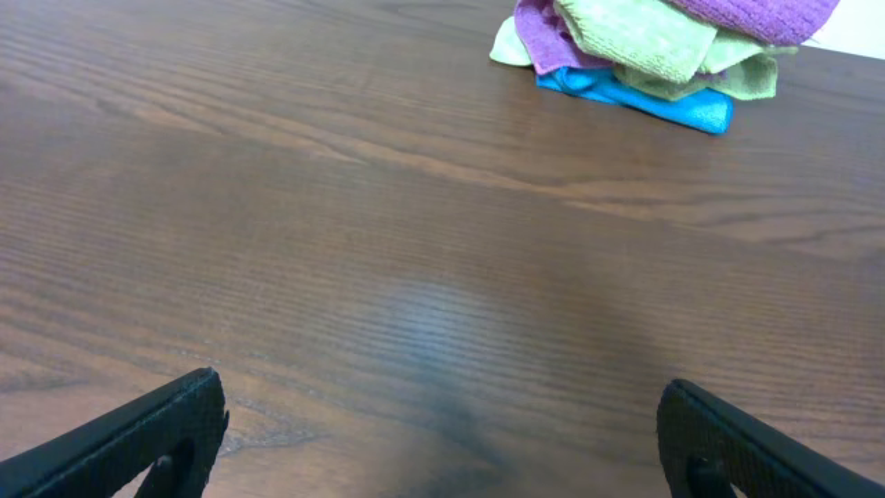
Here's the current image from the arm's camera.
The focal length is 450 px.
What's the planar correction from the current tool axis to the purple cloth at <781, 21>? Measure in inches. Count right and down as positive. (+9.3, -3.4)
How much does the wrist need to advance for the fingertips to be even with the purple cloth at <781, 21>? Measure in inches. 10.9
